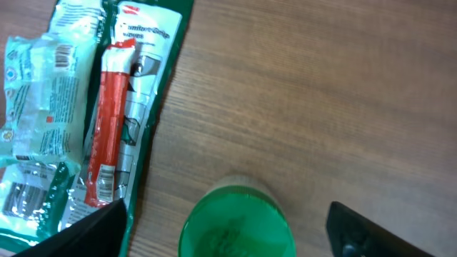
the barcode located at column 23, row 205 lateral side vs the fingertips: Left
the barcode located at column 23, row 205 along-axis distance ahead of gripper: 9.2 cm
